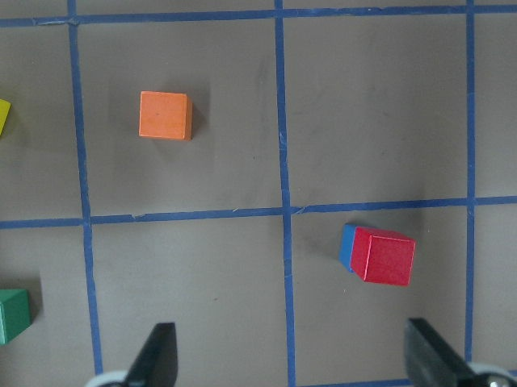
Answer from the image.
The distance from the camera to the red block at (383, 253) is three hundred eighty millimetres.
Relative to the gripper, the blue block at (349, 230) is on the right.
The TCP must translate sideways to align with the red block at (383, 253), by one hundred twelve millimetres to the right.
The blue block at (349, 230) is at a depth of four hundred fifty-one millimetres.
